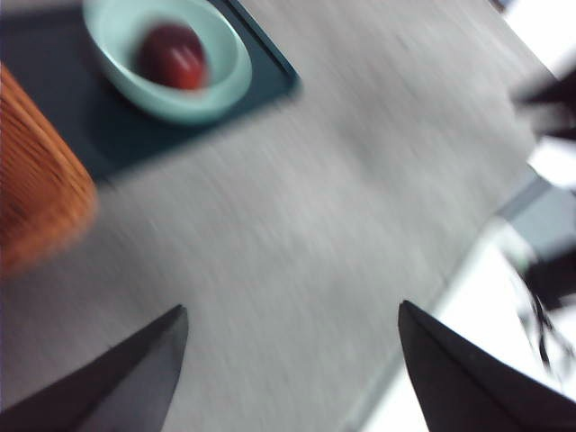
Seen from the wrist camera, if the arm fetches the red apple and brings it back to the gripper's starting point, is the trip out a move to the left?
yes

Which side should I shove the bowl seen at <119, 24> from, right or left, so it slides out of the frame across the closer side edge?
right

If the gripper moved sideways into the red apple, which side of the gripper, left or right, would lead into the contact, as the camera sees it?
left

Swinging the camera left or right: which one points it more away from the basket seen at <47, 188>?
right

